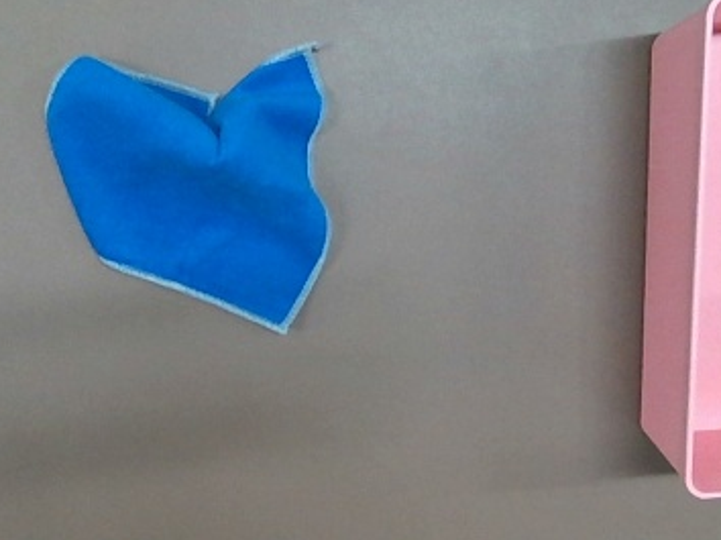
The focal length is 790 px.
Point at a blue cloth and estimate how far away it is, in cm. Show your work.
Pixel: (192, 188)
Endpoints: (71, 199), (311, 188)
Size in pixels = √((311 − 71)² + (199 − 188)²) = 240 px
Real size ≈ 17.7 cm
Depth = focal length × real size ÷ size in pixels = 790 × 17.7 ÷ 240 = 58.3 cm
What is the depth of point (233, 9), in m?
0.558
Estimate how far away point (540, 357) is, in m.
0.613
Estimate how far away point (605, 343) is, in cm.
60.9
